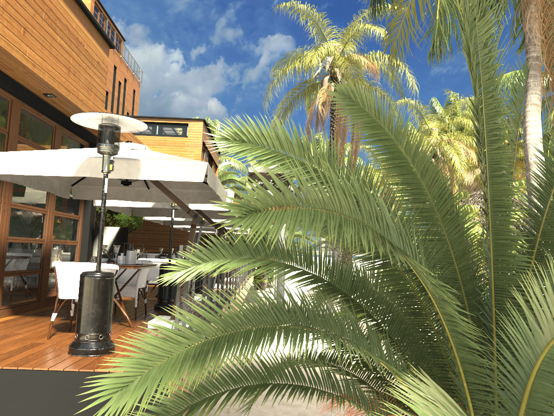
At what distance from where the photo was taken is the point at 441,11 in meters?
10.6

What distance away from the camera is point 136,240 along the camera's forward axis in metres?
21.9

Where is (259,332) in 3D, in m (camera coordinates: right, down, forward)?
(-0.09, 0.74, 2.66)

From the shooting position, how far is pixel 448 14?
34.1 feet

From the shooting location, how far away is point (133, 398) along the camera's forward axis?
90.3 inches

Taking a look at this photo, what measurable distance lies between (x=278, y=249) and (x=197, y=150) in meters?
19.1

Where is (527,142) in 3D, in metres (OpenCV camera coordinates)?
(5.17, -1.16, 9.89)

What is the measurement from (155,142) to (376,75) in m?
10.7

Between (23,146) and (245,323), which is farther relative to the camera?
(23,146)

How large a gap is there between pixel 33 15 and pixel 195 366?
5.84 meters

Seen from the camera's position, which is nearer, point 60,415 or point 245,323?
point 245,323

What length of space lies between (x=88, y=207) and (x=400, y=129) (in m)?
6.54

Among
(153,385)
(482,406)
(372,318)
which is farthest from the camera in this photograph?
(372,318)

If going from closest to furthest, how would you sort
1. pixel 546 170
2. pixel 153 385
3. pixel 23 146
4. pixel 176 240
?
pixel 153 385 < pixel 546 170 < pixel 23 146 < pixel 176 240

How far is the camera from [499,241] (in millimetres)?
2999

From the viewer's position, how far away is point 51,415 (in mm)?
3685

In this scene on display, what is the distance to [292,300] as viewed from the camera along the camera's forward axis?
293 cm

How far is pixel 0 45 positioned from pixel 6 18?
99 centimetres

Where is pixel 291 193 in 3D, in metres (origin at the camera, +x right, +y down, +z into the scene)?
(0.06, -0.03, 2.17)

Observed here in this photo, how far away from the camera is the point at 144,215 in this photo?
10.7 m

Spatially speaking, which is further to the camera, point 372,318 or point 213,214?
point 213,214

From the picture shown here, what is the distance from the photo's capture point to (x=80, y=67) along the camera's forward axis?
26.1 feet

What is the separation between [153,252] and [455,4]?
1572cm
